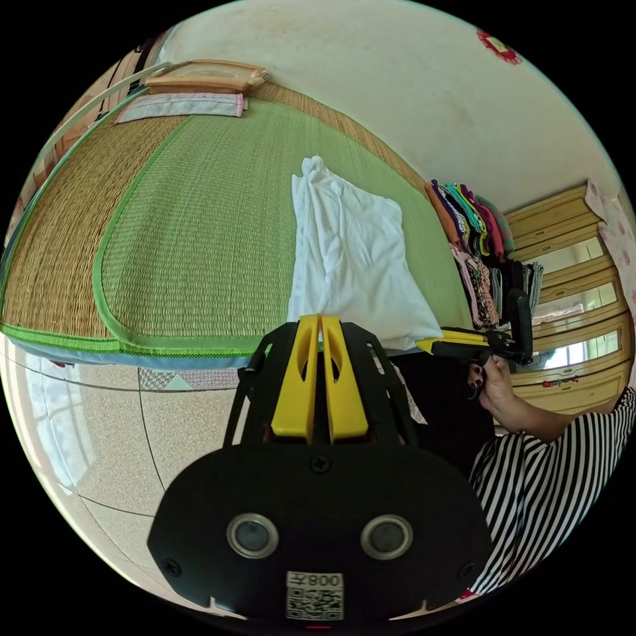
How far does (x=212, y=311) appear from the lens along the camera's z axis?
0.254 meters

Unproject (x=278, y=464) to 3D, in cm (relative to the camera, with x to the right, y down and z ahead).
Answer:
(-1.3, 4.4, 4.7)

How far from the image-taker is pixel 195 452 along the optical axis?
2.356ft

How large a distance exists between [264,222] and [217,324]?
0.731 ft

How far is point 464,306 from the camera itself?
95.8 centimetres

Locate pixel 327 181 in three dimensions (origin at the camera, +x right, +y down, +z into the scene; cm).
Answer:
(2.4, -41.0, 45.4)

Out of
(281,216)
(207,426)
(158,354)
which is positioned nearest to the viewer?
(158,354)

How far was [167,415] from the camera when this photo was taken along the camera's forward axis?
2.257 feet

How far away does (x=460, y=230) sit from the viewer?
3.245 ft

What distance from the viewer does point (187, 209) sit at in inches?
9.87

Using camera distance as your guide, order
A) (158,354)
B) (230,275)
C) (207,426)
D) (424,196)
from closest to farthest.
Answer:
(158,354) → (230,275) → (207,426) → (424,196)

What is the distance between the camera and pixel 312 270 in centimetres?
34.5

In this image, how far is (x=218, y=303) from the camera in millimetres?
261

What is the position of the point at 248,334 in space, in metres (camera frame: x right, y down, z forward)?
(-0.110, 0.019, 0.274)

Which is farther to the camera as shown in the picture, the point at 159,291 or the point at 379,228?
the point at 379,228

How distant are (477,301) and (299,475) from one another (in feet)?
4.770

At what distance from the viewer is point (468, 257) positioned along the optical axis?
3.502 feet

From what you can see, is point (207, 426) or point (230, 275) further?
point (207, 426)

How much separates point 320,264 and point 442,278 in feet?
2.464

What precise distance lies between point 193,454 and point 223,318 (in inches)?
39.39

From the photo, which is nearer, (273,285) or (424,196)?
(273,285)

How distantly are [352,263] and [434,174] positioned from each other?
163.8cm

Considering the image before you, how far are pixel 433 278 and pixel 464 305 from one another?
485mm
